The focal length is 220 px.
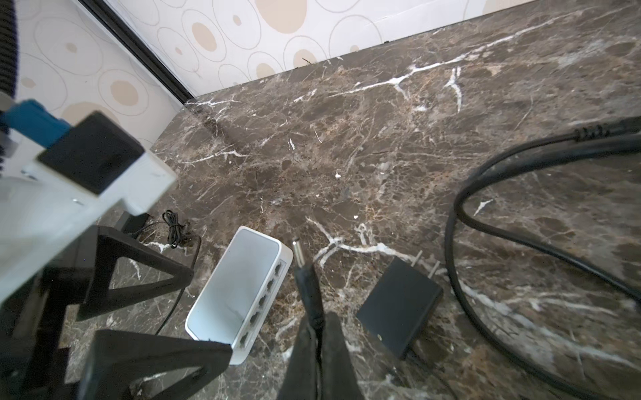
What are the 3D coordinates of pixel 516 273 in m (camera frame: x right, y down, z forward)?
(0.128, 0.046, 0.146)

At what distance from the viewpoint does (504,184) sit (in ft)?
0.58

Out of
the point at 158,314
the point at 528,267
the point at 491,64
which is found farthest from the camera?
the point at 158,314

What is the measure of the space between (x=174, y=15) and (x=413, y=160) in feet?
1.97

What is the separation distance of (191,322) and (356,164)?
0.724 feet

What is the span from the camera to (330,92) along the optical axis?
0.35 m

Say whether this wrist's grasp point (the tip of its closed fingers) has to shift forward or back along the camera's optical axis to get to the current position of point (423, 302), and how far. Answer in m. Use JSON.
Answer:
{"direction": "forward", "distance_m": 0.045}

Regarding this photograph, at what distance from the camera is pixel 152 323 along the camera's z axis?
263mm

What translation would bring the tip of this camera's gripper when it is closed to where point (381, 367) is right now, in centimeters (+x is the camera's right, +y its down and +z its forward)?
(4.2, 5.7, 5.8)

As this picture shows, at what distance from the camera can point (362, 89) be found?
0.32 metres

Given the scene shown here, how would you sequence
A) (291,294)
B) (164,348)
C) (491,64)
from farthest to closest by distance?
(491,64)
(291,294)
(164,348)

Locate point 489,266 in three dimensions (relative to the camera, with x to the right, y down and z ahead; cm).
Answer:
(11.6, 4.4, 15.4)

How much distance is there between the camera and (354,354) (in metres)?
0.16

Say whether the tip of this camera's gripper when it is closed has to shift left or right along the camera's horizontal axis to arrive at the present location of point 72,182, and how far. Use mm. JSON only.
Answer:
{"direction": "left", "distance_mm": 110}

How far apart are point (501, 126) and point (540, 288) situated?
5.22 inches

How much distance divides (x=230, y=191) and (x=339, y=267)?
208 mm

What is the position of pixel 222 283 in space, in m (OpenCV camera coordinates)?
(-0.096, 0.078, 0.218)

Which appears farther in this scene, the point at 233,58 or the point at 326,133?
the point at 233,58

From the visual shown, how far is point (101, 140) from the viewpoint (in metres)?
0.10

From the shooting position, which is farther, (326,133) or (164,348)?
(326,133)

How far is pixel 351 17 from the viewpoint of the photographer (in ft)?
1.25

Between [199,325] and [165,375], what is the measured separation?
0.228 ft

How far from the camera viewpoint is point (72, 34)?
0.50 meters

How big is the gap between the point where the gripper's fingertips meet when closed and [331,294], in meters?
0.10

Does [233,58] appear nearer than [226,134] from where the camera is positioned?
No

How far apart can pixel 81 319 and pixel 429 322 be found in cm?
26.0

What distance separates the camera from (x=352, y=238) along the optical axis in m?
0.21
